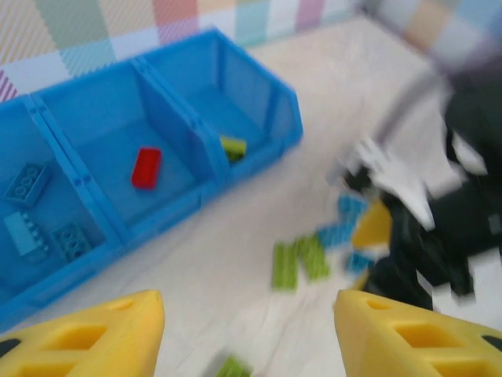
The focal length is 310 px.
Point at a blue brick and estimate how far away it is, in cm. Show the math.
Position in the image: (25, 190)
Edges: (16, 204), (41, 164)
Apparent span = √((41 - 16)² + (204 - 164)²) = 47 px
Actual span ≈ 6.8 cm
Depth = focal length × actual span / apparent span = 310 × 6.8 / 47 = 44.9 cm
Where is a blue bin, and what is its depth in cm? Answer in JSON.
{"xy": [236, 100], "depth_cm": 57.0}
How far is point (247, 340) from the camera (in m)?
0.368
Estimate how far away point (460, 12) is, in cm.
69.1
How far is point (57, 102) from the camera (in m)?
0.425
